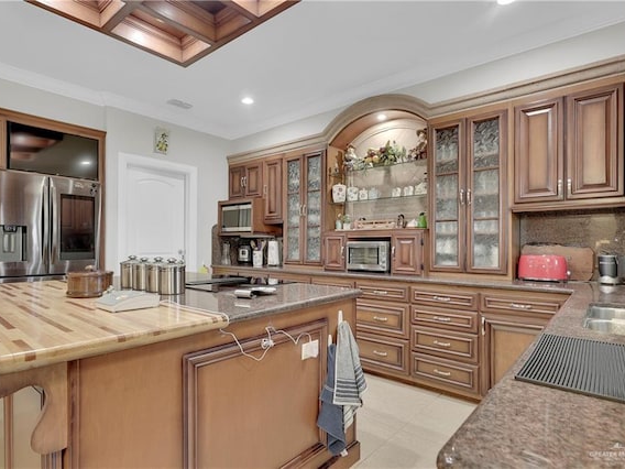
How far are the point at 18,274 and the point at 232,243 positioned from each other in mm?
2588

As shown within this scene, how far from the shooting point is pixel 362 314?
3466 millimetres

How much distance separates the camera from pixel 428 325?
309 centimetres

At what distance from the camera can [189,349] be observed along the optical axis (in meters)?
1.31

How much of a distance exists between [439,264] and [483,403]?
267 cm

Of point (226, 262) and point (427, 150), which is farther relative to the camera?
point (226, 262)

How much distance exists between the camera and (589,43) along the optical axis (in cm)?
271

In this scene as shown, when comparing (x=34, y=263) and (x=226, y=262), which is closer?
(x=34, y=263)

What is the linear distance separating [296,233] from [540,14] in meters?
2.99

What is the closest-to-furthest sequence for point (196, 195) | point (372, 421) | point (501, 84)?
point (372, 421) < point (501, 84) < point (196, 195)

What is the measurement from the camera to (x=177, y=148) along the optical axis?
4.69 meters

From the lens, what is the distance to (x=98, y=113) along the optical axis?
13.0ft

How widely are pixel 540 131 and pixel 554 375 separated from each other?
8.35 ft

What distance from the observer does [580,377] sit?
2.82 feet

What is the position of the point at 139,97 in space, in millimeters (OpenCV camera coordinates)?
(-1977, -1560, 4067)

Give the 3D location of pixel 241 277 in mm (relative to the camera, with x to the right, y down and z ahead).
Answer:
(-479, 292, 2420)

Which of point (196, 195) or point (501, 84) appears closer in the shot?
point (501, 84)

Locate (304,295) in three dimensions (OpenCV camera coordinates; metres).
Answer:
(-0.04, 0.30, 1.81)

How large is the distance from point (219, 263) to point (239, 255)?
303 mm

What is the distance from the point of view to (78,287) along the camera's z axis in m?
1.64

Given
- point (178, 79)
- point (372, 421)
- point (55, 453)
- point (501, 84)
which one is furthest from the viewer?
point (178, 79)

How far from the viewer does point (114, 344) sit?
1.01m

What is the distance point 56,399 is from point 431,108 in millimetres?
3393
